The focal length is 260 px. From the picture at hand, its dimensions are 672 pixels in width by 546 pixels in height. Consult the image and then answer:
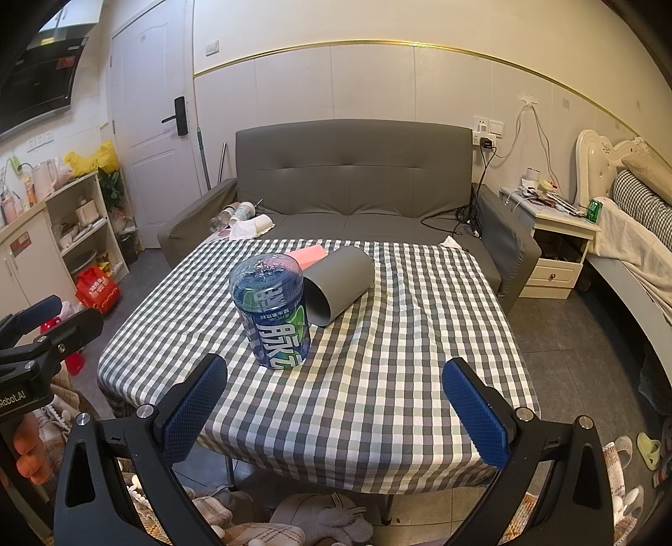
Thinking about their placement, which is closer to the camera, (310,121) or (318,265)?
(318,265)

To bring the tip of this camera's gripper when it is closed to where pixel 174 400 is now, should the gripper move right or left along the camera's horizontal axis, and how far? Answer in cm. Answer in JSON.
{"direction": "left", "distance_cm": 5.5}

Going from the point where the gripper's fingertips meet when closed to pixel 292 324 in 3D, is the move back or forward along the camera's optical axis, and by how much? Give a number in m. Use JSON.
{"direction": "forward", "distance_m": 0.109}

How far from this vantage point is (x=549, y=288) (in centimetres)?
100.9

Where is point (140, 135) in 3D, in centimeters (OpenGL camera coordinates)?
(-135.5, 101.6, -118.7)

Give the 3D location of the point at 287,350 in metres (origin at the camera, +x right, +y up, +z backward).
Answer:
(-0.049, -0.069, -0.253)

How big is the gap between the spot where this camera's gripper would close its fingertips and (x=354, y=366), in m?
0.15

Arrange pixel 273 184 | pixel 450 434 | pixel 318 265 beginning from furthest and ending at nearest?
pixel 273 184 → pixel 318 265 → pixel 450 434

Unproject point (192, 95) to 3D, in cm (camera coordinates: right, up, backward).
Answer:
(-82.8, 108.5, -103.1)

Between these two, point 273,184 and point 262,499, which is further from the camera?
point 273,184

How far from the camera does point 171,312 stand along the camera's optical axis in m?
0.35

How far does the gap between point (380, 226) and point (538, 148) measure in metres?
1.02

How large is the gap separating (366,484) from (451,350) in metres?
0.18

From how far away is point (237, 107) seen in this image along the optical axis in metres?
1.08

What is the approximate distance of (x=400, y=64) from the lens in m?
0.86

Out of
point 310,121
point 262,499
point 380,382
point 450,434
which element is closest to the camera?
point 450,434

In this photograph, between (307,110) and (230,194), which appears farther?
(230,194)

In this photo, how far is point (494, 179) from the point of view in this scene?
1096mm

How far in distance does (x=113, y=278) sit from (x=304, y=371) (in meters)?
1.85

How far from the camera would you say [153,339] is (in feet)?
0.98

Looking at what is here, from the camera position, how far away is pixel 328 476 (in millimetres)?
198

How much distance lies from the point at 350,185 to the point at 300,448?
3.641ft

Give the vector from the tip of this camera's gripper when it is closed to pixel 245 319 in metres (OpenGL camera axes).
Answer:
(-0.084, 0.003, -0.097)

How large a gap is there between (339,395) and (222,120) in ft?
4.87

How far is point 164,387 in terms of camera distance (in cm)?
23.6

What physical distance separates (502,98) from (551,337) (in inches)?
46.18

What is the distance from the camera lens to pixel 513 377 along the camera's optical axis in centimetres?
23.0
